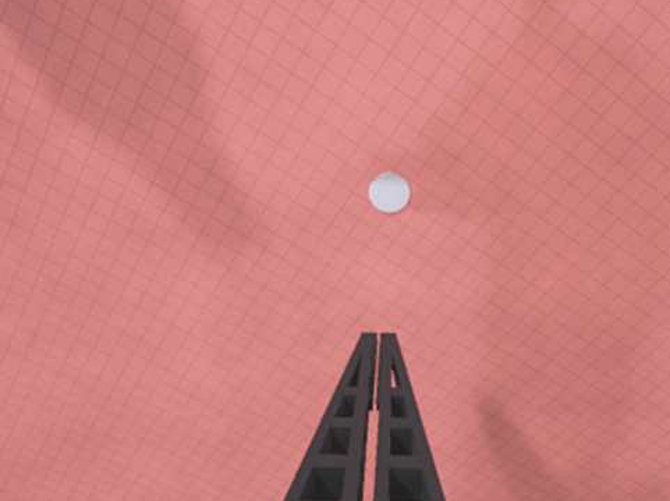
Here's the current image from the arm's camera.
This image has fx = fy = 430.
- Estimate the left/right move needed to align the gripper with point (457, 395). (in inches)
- About 1.5 inches to the right.
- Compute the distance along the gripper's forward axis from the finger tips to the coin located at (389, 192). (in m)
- Roughly 0.074 meters.
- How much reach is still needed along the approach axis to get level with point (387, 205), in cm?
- 7.4 centimeters or so.
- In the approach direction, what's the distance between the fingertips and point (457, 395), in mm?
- That'd be 73 millimeters.
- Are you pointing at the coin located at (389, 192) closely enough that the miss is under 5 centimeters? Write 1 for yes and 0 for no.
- 1
